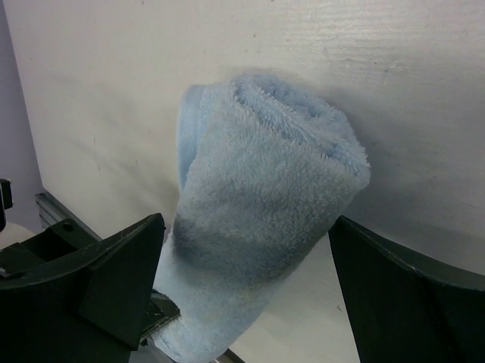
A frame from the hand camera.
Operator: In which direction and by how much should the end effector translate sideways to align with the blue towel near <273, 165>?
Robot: My estimate is 0.014 metres to the right.
